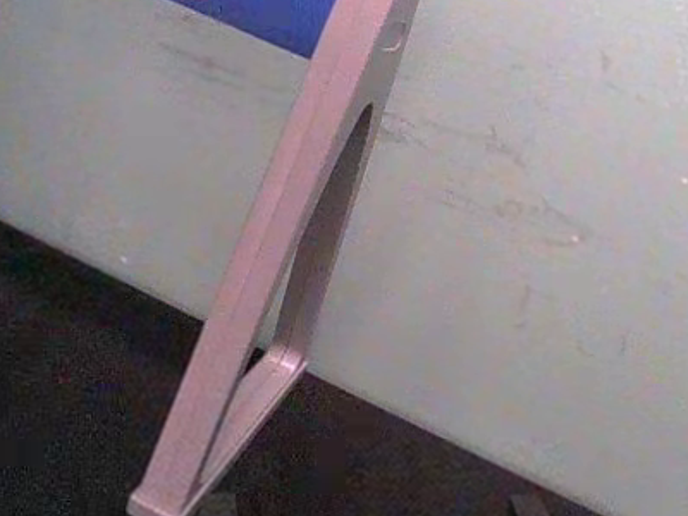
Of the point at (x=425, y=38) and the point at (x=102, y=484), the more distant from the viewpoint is the point at (x=425, y=38).
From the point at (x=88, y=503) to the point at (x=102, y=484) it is 13 mm.
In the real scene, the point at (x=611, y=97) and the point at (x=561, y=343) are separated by 141 mm, point to point.
